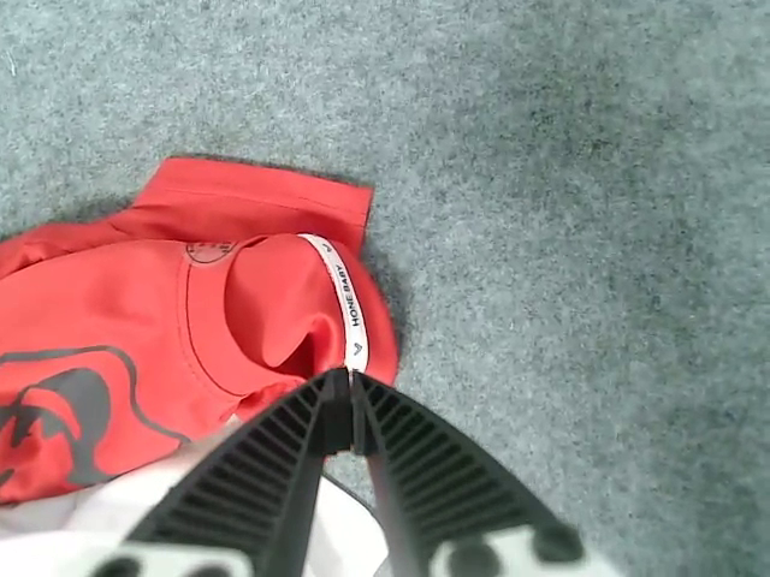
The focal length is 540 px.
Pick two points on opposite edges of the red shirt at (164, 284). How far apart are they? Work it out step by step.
True size ≈ 11.5 cm
Opposite edges: (136, 199), (213, 431)
Apparent size = sqrt((213 - 136)^2 + (431 - 199)^2) = 244 px
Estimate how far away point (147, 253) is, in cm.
22.1
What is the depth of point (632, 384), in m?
0.244
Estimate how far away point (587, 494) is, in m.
0.249
